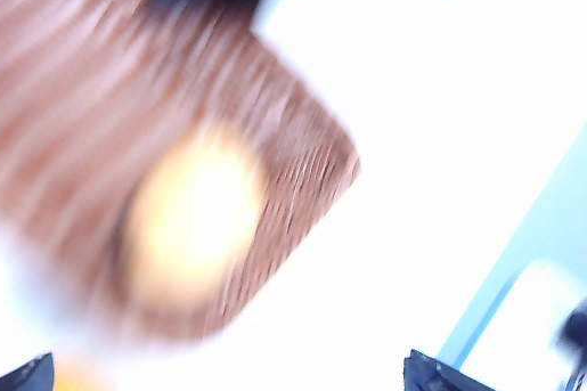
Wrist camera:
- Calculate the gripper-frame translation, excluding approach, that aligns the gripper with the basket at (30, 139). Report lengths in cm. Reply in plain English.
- To point right at the basket at (30, 139), I need to shift 11.8 centimetres left and 3.3 centimetres up.
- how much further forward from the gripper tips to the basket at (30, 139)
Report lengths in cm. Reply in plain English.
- Projected onto the approach axis, the distance from the fingertips to the basket at (30, 139) comes to 19.7 centimetres.
